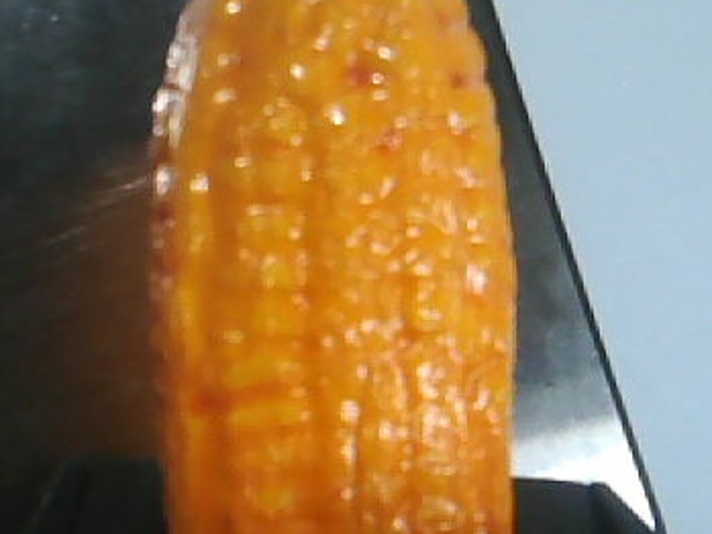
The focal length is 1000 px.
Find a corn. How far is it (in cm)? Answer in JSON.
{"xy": [333, 272], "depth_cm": 8.8}
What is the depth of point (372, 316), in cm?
8.8
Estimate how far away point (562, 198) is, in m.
0.21
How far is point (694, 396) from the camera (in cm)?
22.2
